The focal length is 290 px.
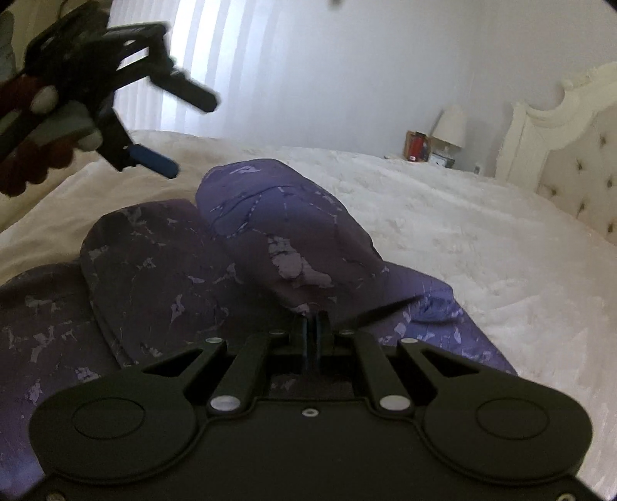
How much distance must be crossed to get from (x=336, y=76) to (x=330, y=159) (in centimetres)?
78.4

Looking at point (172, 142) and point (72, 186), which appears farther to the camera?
point (172, 142)

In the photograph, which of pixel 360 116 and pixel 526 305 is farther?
pixel 360 116

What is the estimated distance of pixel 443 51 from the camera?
1208 millimetres

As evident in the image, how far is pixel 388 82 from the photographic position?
1281mm

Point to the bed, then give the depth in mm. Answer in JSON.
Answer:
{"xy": [443, 216], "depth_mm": 536}

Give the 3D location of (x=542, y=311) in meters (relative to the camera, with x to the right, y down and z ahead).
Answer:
(0.331, 0.077, 0.313)

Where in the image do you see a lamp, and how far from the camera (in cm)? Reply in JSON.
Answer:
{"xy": [449, 125], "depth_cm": 130.3}

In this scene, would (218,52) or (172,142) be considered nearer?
(172,142)

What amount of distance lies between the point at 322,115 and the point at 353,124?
171 mm

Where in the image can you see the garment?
[247,278]

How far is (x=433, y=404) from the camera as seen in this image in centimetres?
5.5

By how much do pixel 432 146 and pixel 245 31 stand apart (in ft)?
3.631

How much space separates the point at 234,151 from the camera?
2.174 ft

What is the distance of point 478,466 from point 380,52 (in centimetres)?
162.0

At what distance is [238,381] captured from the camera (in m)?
0.066

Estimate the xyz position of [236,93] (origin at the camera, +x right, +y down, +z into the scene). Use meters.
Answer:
(-0.360, -0.773, 1.163)

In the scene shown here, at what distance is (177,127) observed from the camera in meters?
1.182

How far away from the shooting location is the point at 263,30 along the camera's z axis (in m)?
1.016

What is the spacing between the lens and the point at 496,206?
0.683 meters
